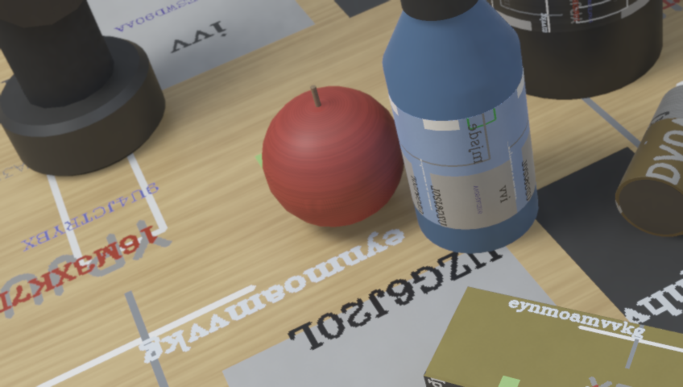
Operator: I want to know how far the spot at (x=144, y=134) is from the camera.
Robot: 53.8 cm
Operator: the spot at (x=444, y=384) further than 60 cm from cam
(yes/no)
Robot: No
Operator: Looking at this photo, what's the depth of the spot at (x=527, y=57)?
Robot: 49.0 cm
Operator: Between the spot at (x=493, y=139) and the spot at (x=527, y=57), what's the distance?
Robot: 10.7 cm
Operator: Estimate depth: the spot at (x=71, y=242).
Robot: 49.9 cm
